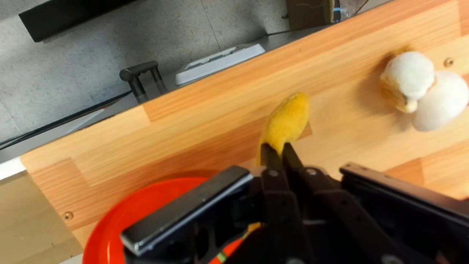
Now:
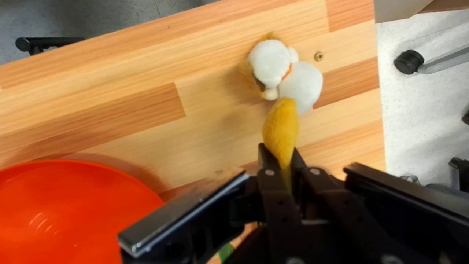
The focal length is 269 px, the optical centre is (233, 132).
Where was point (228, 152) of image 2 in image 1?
hidden
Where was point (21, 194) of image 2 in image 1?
hidden
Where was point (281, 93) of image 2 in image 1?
[423, 105]
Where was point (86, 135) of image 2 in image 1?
[219, 160]
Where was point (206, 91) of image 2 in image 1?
[333, 108]
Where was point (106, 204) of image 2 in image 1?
hidden
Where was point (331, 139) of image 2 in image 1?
[457, 146]
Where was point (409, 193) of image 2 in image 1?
on the gripper
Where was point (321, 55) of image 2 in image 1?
[451, 61]
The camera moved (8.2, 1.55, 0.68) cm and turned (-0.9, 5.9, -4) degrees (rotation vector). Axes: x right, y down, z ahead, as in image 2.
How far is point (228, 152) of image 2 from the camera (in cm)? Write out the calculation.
In image 1: hidden, so can't triangulate
Depth ≈ 24.2 cm
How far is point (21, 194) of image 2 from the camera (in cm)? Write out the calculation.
In image 1: hidden, so can't triangulate
Depth ≈ 22.1 cm
